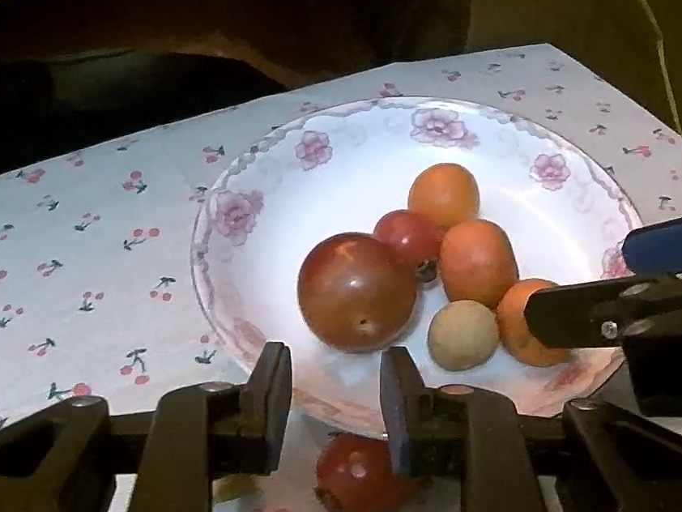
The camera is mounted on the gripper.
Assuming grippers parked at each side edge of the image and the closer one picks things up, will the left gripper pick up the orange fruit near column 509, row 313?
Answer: no
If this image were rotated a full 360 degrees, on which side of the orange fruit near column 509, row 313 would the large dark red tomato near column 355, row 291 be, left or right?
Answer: left
